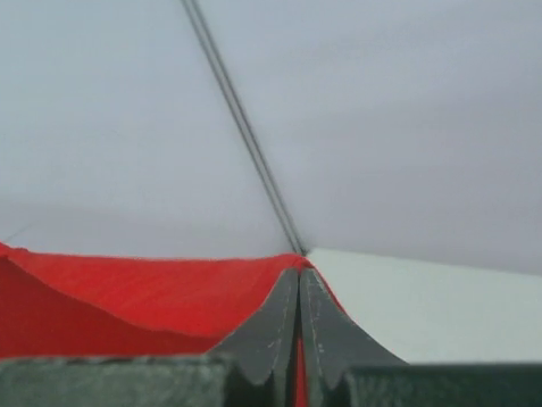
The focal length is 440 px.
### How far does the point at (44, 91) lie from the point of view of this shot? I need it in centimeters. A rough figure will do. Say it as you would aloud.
Eighty-five centimetres.

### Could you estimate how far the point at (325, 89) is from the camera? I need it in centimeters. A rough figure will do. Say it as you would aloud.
Ninety-seven centimetres.

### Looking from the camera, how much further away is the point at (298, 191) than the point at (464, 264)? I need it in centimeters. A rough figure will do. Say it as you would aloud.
Twenty-three centimetres.

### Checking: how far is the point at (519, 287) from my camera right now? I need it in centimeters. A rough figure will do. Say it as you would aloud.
Eighty-nine centimetres.

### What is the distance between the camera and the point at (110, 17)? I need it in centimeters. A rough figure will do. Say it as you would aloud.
Ninety-two centimetres.

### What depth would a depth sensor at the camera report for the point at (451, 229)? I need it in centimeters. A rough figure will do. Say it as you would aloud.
Ninety-seven centimetres.

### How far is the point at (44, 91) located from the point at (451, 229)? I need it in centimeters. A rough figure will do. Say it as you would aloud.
Eighty-seven centimetres.

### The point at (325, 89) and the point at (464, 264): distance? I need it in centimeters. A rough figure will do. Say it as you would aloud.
Fifty-one centimetres.

